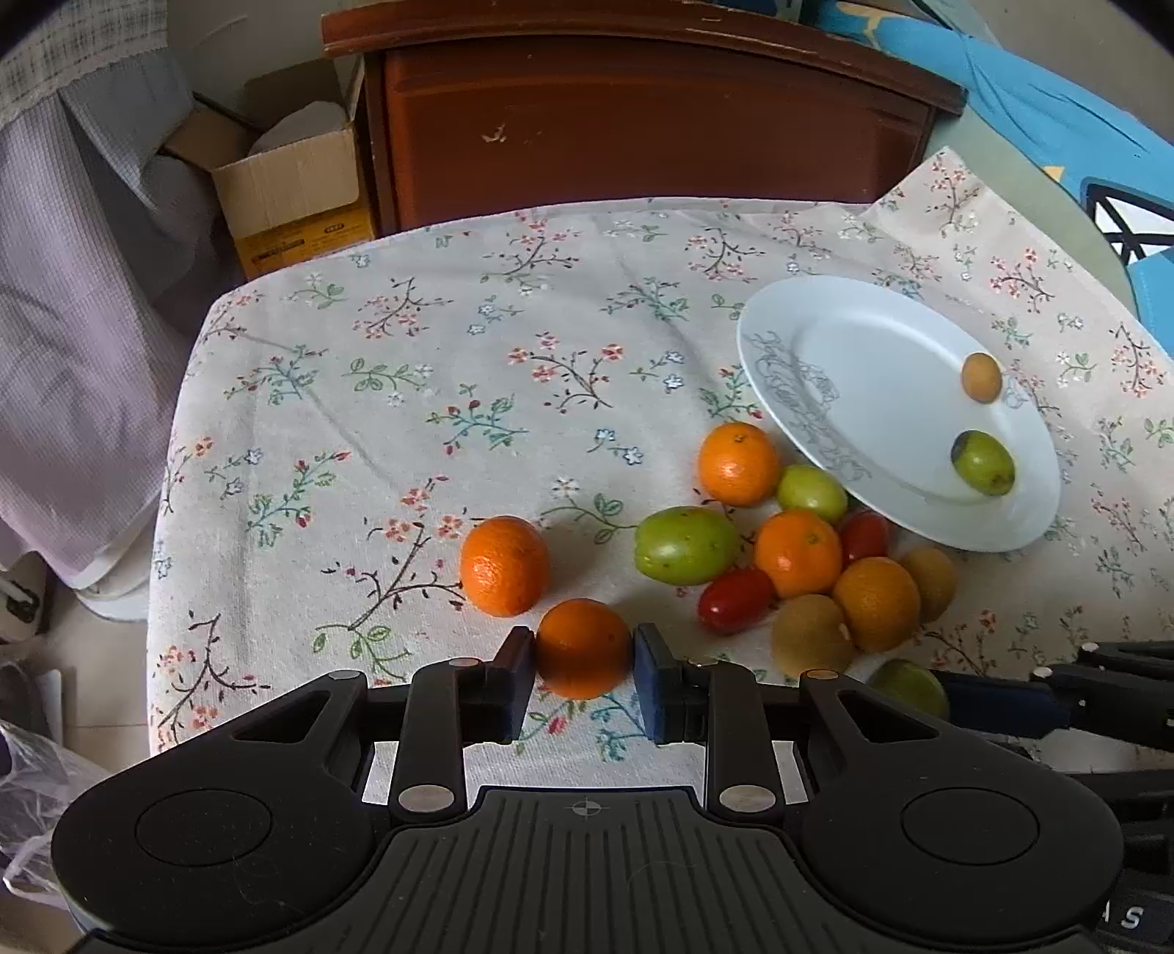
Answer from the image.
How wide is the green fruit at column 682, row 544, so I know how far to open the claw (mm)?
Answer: About 36 millimeters.
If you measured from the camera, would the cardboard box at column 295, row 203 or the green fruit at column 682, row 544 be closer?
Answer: The green fruit is nearer the lens.
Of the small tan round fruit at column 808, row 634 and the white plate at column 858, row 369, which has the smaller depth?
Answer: Closer: the small tan round fruit
